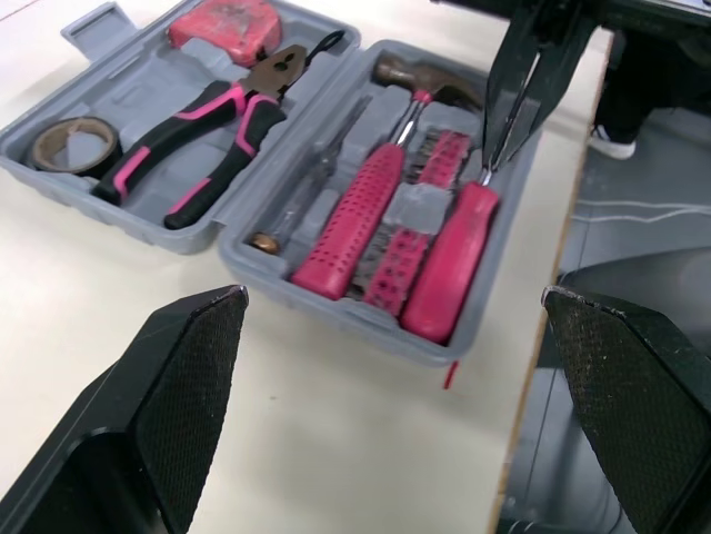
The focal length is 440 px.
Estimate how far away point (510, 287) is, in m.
0.225
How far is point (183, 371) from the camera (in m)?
0.068
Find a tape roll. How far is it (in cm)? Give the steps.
Position in the image: (52, 139)
Edges: (35, 139), (121, 151)
Apparent span = sqrt((121 - 35)^2 + (151 - 139)^2) = 87 px
Actual span ≈ 4.3 cm
Depth = focal length * actual span / apparent span = 440 * 4.3 / 87 = 21.7 cm
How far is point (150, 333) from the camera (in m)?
0.071
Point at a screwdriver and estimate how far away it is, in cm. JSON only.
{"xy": [270, 239], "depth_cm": 20.8}
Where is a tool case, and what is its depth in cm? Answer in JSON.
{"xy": [139, 80], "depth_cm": 26.4}
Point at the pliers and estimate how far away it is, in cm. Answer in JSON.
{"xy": [252, 99], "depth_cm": 25.0}
